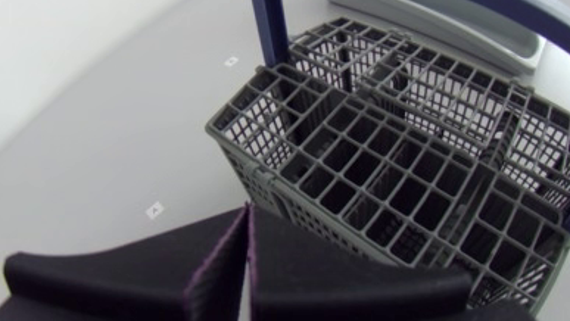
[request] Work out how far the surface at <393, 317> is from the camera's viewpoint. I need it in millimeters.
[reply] About 41 millimeters.
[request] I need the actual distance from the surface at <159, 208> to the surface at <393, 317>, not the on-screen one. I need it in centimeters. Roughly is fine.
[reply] About 42 centimeters.
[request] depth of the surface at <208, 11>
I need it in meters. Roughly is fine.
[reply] About 0.66 meters.
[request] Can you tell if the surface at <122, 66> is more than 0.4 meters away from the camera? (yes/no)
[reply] Yes.
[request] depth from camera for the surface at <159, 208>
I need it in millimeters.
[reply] About 417 millimeters.
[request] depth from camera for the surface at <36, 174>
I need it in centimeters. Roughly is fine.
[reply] About 49 centimeters.
